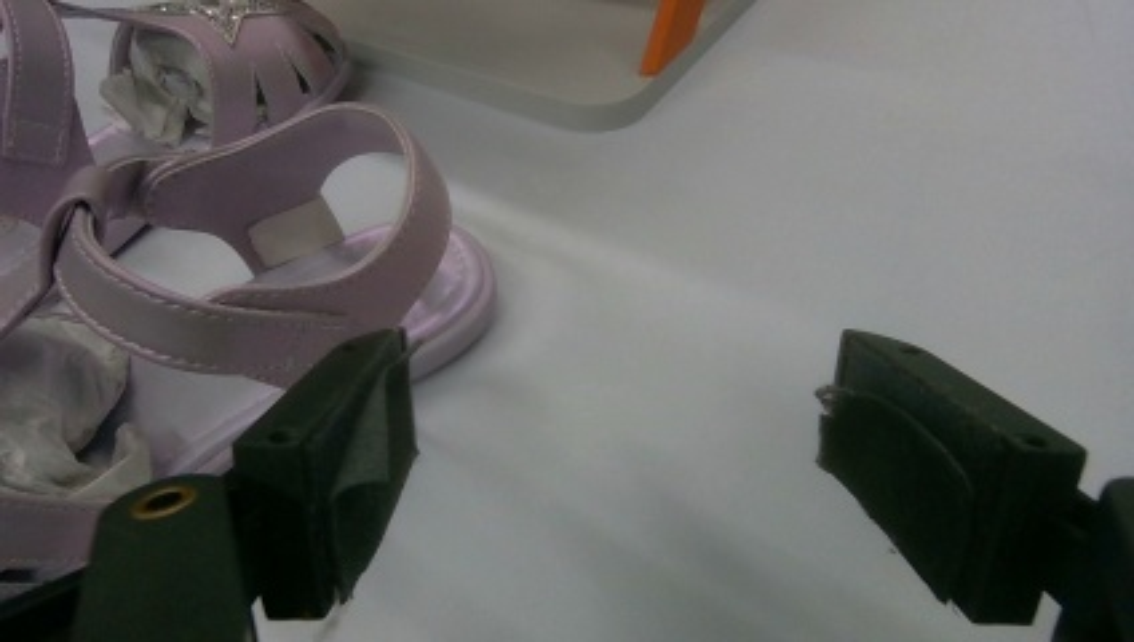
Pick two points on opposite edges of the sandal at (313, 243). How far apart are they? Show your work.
Real size ≈ 7.0 cm
Edge pixels: (108, 341), (441, 183)
Size in pixels = √((441 − 108)² + (341 − 183)²) = 369 px
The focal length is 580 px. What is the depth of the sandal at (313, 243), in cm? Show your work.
Distance from the camera = focal length × real size ÷ size in pixels = 580 × 7.0 ÷ 369 = 11.0 cm
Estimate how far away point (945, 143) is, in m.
0.22
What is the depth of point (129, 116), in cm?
24.1
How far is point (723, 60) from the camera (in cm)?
26.6
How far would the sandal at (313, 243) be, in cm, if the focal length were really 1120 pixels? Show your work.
Distance from the camera = focal length × real size ÷ size in pixels = 1120 × 7.0 ÷ 369 = 21.2 cm
